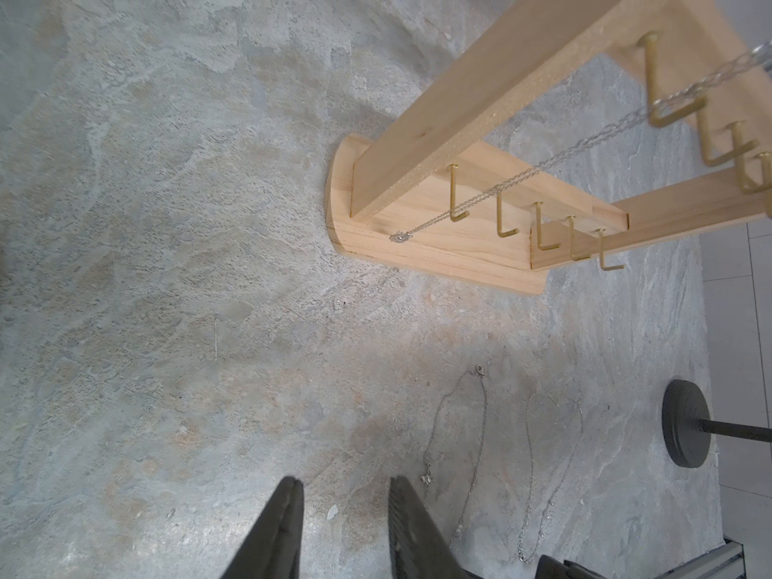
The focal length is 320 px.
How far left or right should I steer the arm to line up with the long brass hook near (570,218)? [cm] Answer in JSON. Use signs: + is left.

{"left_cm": -16.4}

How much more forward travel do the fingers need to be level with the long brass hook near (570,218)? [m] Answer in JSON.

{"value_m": 0.175}

